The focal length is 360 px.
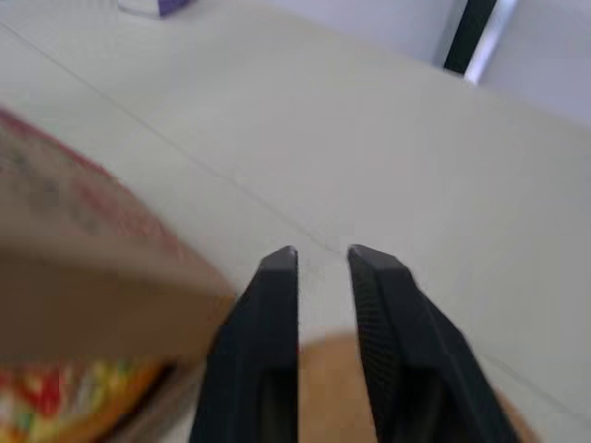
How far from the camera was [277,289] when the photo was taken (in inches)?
2.81

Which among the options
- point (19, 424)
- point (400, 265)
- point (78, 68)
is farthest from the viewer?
point (78, 68)

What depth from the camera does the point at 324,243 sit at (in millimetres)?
320

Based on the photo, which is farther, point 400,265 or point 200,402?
point 400,265

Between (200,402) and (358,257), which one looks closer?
(200,402)

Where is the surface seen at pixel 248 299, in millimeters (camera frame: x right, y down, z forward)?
(-10, 15, 71)

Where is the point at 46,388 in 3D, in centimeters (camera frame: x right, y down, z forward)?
(-14.3, 9.6, 20.3)

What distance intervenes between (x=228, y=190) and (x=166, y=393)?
192 millimetres

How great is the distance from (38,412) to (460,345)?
0.23 meters

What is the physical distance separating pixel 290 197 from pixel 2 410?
0.841ft

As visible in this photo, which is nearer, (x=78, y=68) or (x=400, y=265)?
(x=400, y=265)

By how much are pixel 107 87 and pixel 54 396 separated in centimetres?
39.7

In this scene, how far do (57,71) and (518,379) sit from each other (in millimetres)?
625

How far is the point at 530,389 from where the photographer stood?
0.821 ft

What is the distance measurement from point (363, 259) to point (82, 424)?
0.20 meters

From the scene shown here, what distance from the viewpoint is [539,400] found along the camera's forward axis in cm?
24.6

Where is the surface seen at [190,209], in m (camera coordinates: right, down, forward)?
(-0.100, -0.012, 0.336)

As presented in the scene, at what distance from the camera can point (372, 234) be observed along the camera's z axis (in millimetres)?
330

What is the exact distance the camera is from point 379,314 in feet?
0.23

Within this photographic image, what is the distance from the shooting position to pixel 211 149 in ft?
1.29

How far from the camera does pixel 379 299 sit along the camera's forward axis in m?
0.07

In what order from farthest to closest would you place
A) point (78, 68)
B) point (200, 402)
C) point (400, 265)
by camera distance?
point (78, 68)
point (400, 265)
point (200, 402)

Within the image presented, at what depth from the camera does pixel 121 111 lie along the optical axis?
0.43 m
